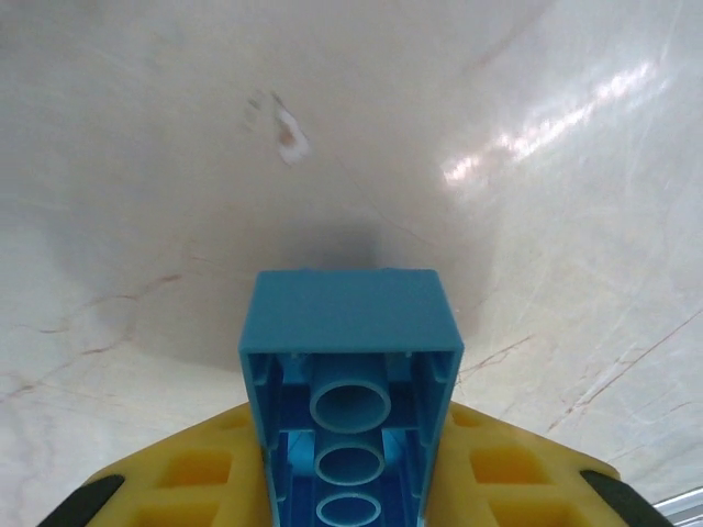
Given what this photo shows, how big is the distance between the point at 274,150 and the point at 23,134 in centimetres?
4.3

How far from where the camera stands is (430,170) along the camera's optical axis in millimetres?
81

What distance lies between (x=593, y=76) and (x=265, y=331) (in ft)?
0.228

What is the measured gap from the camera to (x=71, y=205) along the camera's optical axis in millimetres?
81

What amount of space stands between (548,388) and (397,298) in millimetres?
68

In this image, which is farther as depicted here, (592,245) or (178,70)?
(592,245)

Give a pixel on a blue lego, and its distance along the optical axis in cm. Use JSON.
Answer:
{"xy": [349, 373], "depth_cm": 6.7}

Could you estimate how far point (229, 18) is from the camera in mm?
67

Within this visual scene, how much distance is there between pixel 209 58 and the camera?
69mm

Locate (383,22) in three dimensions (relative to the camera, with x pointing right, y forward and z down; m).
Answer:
(0.006, 0.068, -0.038)

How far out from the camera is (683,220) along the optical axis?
8.8 centimetres

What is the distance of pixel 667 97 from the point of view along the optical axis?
76 mm

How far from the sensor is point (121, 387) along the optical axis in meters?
0.104

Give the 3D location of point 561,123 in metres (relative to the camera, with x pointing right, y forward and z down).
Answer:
(0.039, 0.077, -0.026)

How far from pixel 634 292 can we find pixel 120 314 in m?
0.115

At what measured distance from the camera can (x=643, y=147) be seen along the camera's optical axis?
8.0 cm
